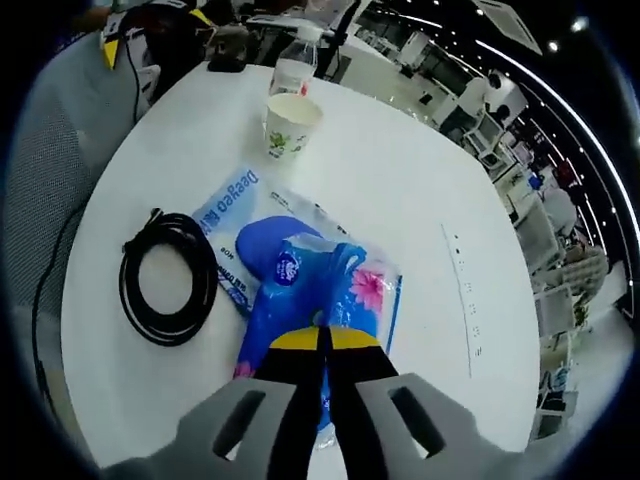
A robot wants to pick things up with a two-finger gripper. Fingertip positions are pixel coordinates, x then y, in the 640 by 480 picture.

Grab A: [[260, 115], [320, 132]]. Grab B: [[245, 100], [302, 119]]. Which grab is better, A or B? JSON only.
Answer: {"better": "A", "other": "finger_hits_object"}

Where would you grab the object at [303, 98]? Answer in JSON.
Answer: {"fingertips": [[256, 117], [322, 135]]}

